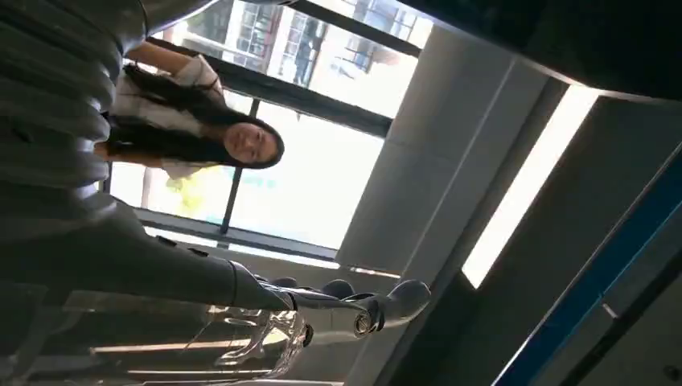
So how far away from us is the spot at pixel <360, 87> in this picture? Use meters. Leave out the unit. 2.734
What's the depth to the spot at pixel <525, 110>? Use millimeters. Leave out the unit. 2788
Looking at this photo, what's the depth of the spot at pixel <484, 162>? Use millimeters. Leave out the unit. 2959
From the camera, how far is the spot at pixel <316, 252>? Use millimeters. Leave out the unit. 3265
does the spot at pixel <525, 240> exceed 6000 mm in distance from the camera no
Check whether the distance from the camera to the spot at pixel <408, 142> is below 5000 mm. yes
